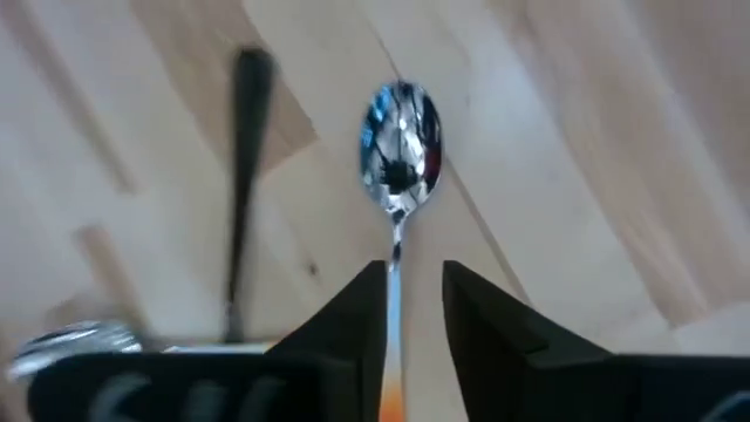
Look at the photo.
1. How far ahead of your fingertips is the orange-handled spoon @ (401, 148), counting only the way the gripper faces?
Roughly 0.054 m.
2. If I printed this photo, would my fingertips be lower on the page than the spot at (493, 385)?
No.
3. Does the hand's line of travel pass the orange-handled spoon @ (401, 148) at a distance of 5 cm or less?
Yes.
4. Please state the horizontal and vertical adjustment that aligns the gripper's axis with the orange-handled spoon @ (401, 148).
Left: 0.002 m and up: 0.027 m.
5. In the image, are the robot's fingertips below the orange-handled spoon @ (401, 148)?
Yes.
